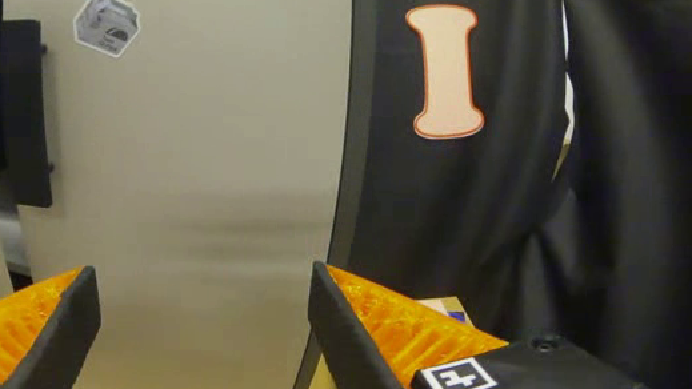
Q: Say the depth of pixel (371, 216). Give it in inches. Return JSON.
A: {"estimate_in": 37.2}
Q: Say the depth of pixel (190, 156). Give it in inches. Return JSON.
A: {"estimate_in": 10.7}
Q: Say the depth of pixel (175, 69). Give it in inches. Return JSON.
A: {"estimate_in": 9.5}
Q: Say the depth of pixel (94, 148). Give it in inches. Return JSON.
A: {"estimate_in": 9.8}
